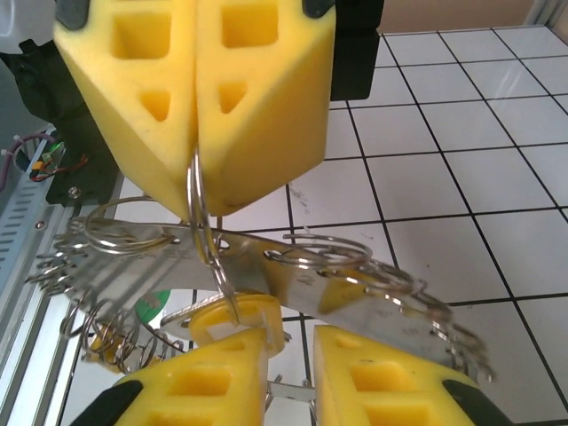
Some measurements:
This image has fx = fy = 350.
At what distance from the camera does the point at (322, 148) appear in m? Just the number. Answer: 0.079
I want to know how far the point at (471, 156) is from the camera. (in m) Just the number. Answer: 0.438
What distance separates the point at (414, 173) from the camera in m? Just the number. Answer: 0.424
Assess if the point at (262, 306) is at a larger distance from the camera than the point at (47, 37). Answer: No.
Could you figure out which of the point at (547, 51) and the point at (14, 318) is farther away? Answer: point at (547, 51)
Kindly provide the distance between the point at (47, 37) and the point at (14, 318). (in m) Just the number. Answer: 0.264
